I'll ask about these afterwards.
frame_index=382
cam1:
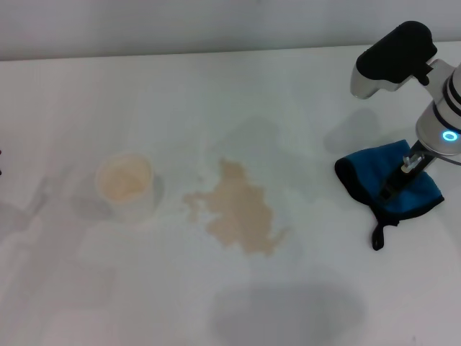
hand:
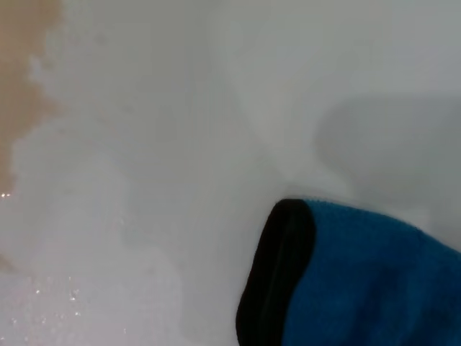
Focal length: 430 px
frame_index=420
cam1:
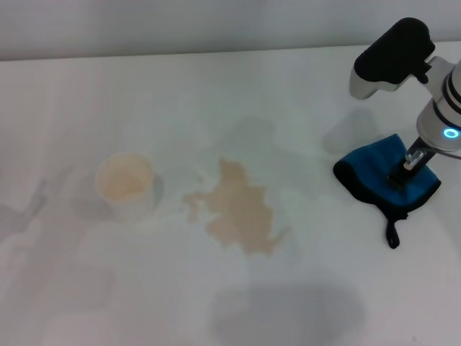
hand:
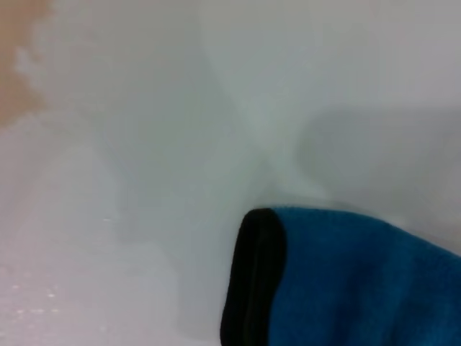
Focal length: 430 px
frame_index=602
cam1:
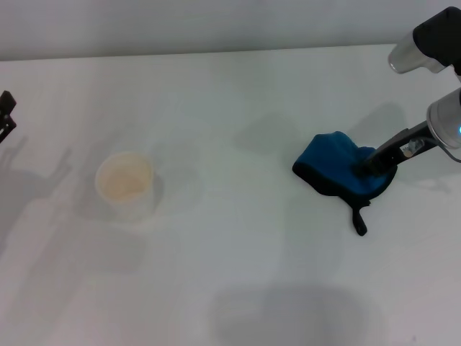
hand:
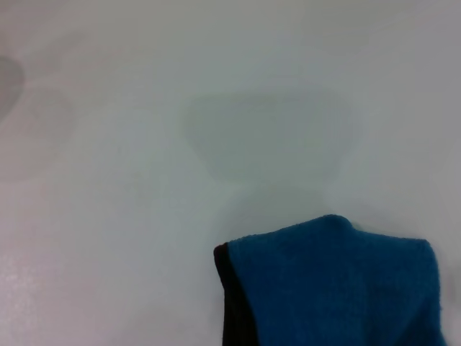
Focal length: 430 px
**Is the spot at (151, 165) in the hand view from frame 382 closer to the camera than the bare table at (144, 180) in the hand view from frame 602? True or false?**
True.

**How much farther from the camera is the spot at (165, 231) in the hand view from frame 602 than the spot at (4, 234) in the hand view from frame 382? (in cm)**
5.4 cm.

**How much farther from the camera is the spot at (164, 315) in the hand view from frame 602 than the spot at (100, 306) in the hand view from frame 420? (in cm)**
3.6 cm.

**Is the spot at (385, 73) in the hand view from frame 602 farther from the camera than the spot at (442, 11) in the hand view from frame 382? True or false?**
True.

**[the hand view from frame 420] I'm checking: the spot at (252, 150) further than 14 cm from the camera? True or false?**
True.

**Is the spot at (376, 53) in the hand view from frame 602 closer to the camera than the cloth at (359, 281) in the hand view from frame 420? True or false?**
False.

